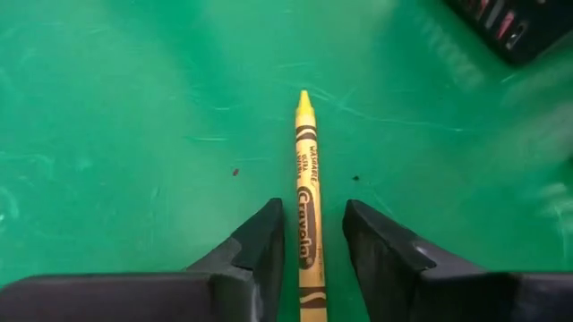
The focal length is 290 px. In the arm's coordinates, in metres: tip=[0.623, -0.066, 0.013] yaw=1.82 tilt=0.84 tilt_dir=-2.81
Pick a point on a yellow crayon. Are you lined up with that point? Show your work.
Yellow crayon: pixel (305, 179)
Going straight down, the gripper lands at: (315, 214)
Gap right in the picture ≈ -0.004 m
Gap up in the picture ≈ 0.009 m
Picture right, in the arm's axes = (cos(yaw), sin(yaw)) = (cos(1.82), sin(1.82)) = (-0.247, 0.969)
Picture up, in the arm's axes = (-sin(yaw), cos(yaw)) = (-0.969, -0.247)
Move = gap right * picture right + gap up * picture up = -0.004 * (-0.247, 0.969) + 0.009 * (-0.969, -0.247) = (-0.008, -0.006) m
Goal = tip + move = (0.623, -0.066) + (-0.008, -0.006) = (0.615, -0.072) m
Length of the move = sqrt((-0.008)^2 + (-0.006)^2) = 0.010 m
Lined up (within 0.02 m)? 0.010 < 0.02, so yes
